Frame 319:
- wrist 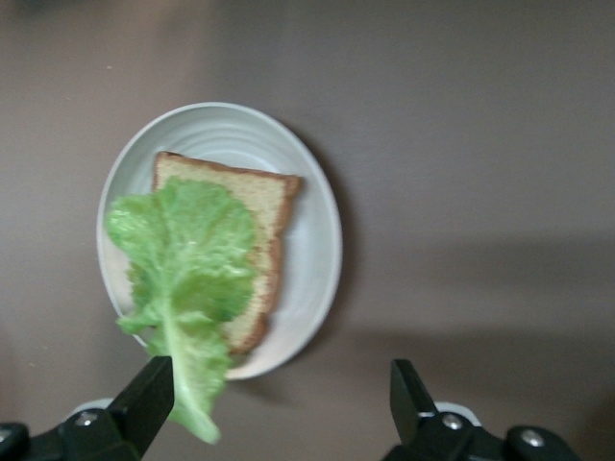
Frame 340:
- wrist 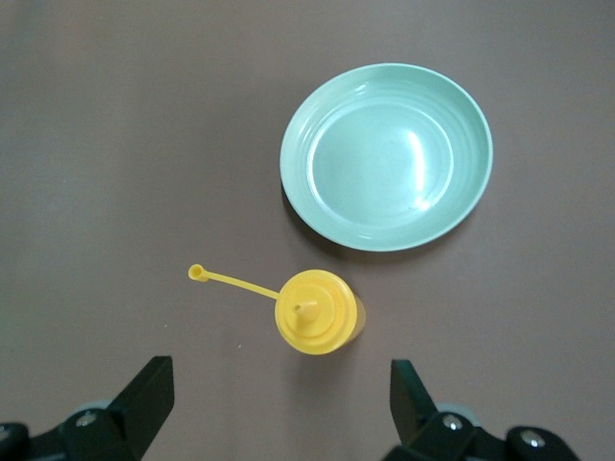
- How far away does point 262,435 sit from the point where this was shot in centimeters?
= 32.7
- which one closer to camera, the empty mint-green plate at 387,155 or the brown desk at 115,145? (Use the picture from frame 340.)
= empty mint-green plate
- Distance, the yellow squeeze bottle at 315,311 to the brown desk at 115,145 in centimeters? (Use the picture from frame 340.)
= 38.3
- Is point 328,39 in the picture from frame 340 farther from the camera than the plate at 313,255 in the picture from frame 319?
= Yes.
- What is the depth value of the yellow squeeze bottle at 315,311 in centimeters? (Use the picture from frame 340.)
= 19.7
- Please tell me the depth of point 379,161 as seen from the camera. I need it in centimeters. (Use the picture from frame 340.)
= 37.3
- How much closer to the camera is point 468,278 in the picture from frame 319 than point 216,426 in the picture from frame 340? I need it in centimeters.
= 10.0
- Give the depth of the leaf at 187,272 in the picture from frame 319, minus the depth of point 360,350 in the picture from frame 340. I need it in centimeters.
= -9.4
